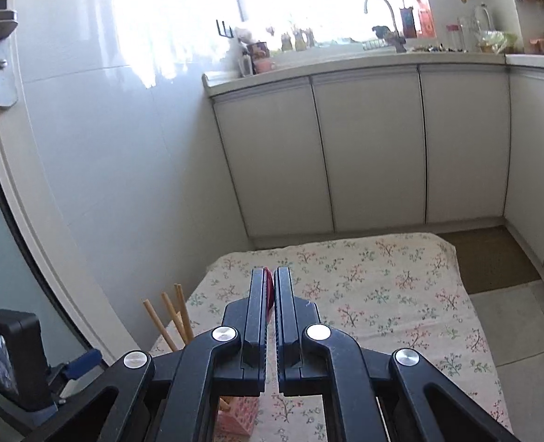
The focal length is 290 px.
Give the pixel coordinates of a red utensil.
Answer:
(270, 285)

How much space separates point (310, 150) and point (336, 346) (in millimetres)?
1051

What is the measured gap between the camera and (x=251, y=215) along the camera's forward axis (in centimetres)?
128.1

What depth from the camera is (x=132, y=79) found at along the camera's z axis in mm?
632

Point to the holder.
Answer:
(238, 416)

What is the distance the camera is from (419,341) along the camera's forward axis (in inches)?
16.45

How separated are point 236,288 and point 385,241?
0.381m

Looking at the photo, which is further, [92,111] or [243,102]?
[243,102]

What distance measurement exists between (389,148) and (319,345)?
3.467 ft

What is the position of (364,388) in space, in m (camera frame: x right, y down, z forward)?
(0.022, 0.040, 0.057)

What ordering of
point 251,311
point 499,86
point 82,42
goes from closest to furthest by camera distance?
point 251,311, point 82,42, point 499,86

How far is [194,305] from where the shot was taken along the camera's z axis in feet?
2.021

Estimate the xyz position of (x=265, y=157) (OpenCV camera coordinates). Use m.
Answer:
(-0.024, -0.255, 1.130)

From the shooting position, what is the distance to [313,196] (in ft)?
3.821

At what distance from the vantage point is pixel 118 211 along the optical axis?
0.606 metres

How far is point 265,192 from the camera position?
1.209 metres

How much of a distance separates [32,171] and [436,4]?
1.798 metres

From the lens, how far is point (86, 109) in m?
0.500

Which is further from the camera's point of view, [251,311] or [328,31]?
[328,31]
